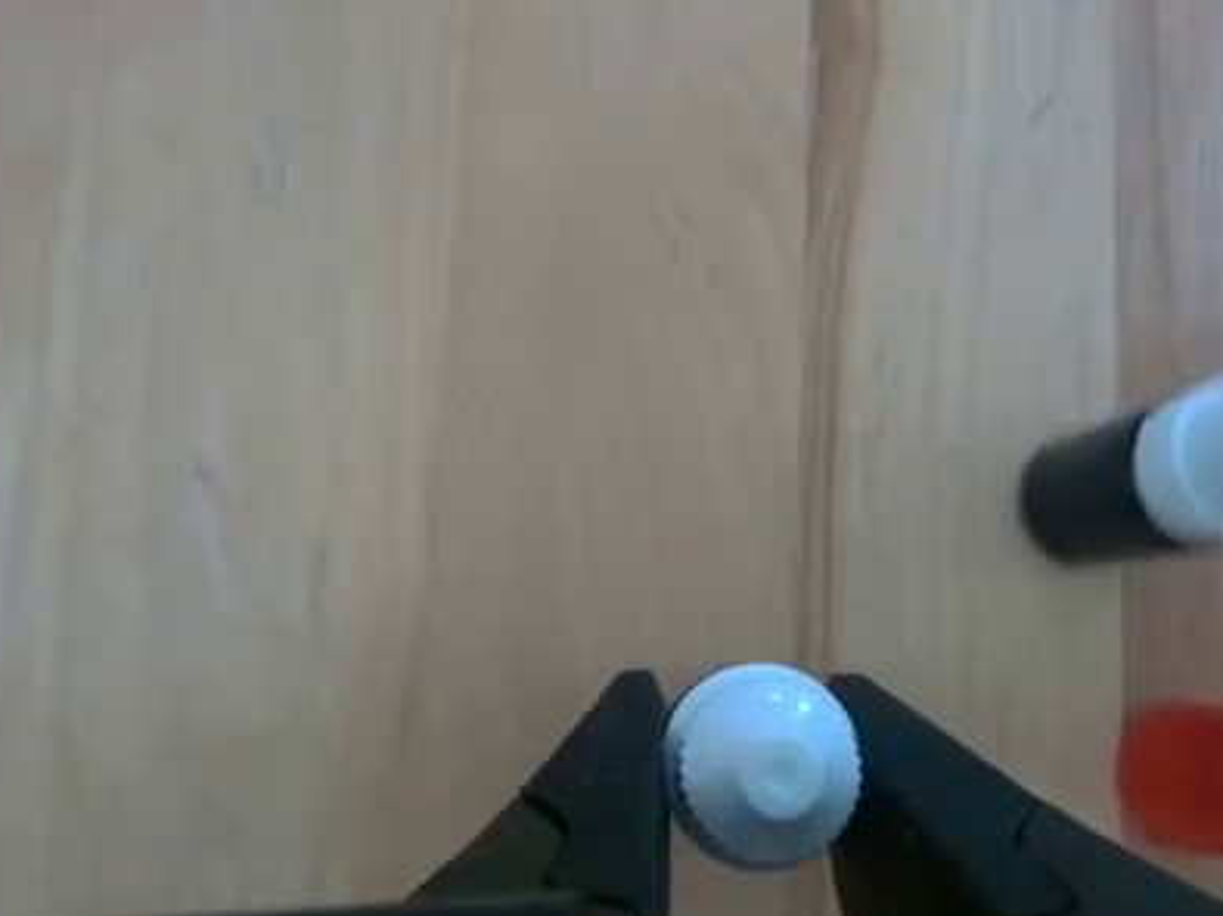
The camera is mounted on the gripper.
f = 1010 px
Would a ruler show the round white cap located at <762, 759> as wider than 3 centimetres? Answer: No.
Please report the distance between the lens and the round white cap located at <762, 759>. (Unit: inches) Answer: About 3.3 inches.
